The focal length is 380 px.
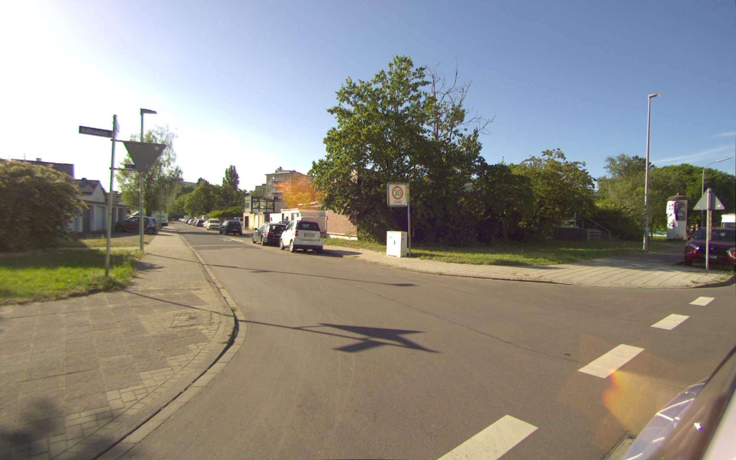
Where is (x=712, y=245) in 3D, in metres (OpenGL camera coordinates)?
(14.05, -0.79, -15.29)

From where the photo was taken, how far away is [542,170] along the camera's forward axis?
24.8 metres

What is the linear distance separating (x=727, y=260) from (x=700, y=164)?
4111 centimetres

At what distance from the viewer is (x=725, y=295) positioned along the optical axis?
8.75 metres

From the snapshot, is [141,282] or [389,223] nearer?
[141,282]

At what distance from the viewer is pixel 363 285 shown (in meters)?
8.89

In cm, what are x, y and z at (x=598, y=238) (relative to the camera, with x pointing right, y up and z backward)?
(1875, -100, -3028)

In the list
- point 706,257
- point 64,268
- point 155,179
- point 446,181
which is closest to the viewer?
point 64,268

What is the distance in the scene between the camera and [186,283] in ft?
28.4

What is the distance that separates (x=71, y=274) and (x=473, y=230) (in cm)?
2004

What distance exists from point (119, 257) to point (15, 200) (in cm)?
375

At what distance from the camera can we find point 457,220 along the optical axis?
2286cm

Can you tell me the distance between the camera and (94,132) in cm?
771

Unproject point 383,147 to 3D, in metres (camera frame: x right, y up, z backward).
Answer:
(1.23, 4.45, -22.45)

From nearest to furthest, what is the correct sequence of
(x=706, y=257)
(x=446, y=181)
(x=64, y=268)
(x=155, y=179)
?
(x=64, y=268)
(x=706, y=257)
(x=446, y=181)
(x=155, y=179)

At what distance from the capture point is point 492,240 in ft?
78.9

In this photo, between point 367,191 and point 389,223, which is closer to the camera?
point 367,191

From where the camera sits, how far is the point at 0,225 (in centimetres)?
1130

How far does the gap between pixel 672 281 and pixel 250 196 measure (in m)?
52.9

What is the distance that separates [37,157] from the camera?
56592 mm

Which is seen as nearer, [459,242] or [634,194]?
[459,242]

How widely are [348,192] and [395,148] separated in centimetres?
372

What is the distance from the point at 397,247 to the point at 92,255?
10876 millimetres
